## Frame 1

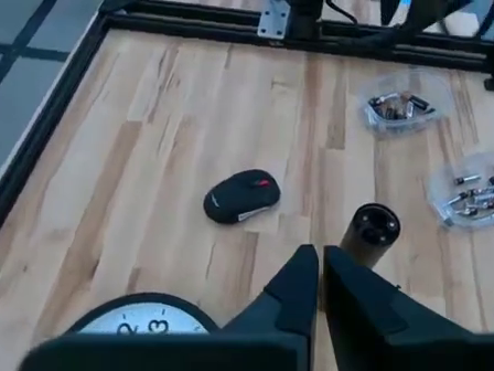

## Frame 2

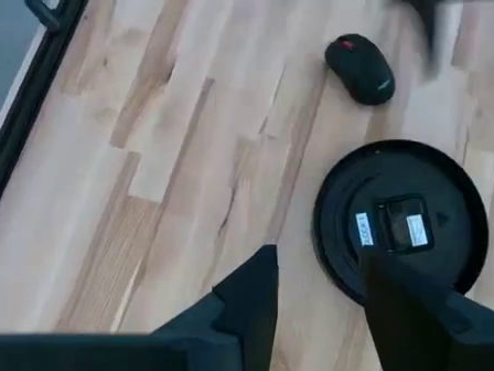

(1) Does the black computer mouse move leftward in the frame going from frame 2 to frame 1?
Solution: yes
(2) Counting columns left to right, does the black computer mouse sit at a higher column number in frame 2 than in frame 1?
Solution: yes
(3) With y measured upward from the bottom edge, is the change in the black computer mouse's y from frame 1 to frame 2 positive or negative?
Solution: positive
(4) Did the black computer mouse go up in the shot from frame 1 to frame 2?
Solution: yes
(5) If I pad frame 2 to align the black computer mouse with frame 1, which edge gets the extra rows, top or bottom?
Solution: top
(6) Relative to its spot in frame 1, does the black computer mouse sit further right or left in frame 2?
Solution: right
